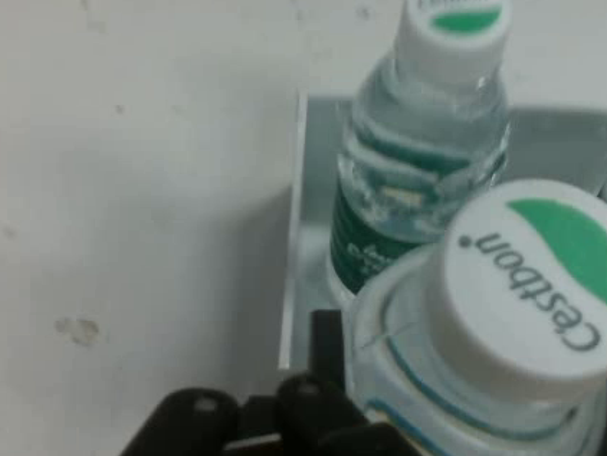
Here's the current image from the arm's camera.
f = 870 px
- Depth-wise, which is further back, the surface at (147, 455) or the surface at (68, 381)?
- The surface at (68, 381).
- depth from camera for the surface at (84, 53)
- 18.9 in.
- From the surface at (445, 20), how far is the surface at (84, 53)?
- 11.2 in.
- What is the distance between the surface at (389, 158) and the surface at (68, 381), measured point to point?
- 7.5 in.
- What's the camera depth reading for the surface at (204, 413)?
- 5.1 in.
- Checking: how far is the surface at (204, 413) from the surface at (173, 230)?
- 12.0 in.
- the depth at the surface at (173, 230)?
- 16.9 in.
